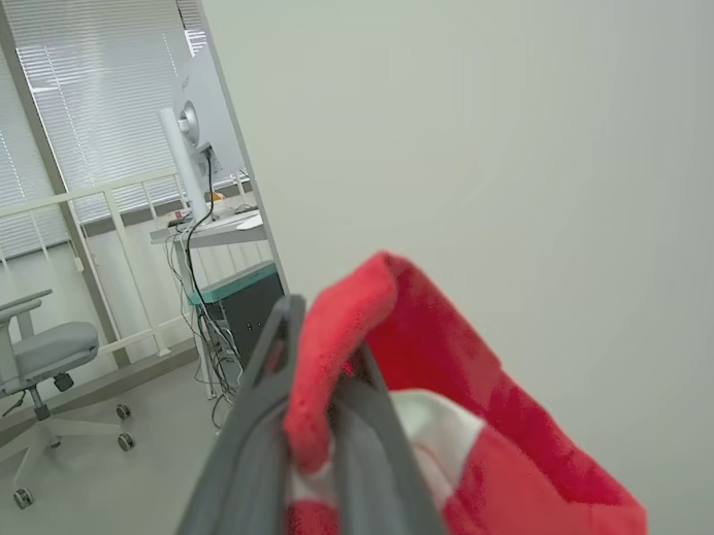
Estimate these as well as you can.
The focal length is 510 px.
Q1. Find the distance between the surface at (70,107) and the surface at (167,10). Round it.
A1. Just about 0.9m.

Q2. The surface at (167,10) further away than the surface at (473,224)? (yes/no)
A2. yes

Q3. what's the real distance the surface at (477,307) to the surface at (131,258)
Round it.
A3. 2.7m

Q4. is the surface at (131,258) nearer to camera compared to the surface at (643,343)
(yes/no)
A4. no

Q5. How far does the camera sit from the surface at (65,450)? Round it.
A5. 2.2m, roughly.

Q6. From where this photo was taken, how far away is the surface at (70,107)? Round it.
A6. I'd say 2.7m.

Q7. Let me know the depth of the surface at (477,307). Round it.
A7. Roughly 0.7m from the viewpoint.

